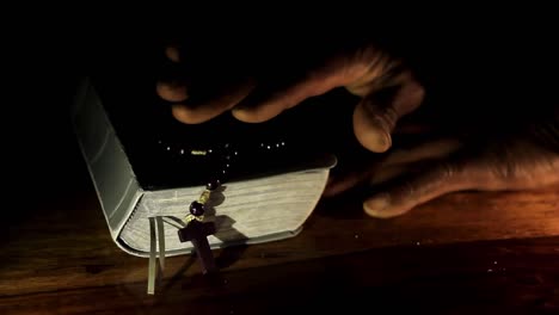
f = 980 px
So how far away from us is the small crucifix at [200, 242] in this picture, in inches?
The depth is 25.6 in.

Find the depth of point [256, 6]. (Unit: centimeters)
I'd say 83.0 cm.

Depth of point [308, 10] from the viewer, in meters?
Depth: 0.836 m.

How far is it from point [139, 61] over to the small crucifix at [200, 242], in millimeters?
180 mm

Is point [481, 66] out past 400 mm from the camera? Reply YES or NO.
YES

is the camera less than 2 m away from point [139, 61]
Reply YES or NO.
YES

